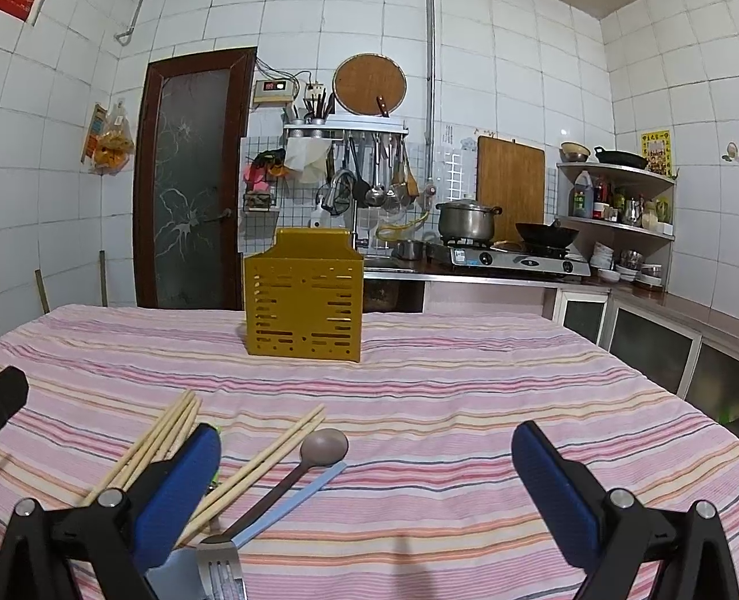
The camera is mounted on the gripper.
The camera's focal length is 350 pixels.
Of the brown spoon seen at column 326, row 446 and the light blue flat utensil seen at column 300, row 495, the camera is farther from the brown spoon.
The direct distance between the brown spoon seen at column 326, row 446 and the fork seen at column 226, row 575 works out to 14 cm.
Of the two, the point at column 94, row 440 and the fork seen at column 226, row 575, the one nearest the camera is the fork seen at column 226, row 575.
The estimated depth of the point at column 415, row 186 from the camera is 165 cm.
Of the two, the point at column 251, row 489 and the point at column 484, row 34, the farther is the point at column 484, row 34.
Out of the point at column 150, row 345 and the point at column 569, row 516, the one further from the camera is the point at column 150, row 345.
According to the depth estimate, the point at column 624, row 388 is 34 cm from the camera.
